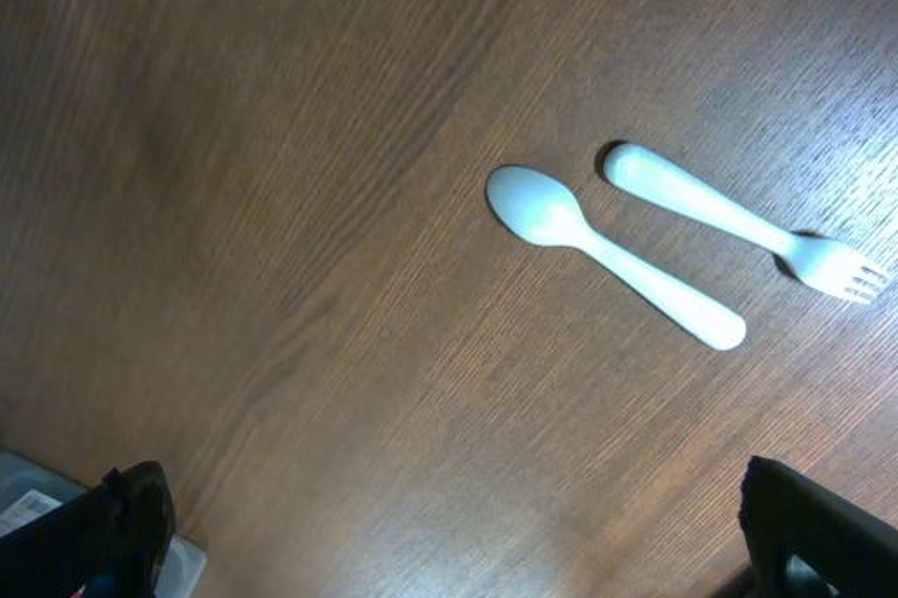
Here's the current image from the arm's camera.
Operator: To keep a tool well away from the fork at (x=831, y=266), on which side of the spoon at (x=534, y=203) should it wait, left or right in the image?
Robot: Left.
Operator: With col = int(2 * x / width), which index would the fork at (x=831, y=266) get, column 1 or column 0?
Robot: Column 1.
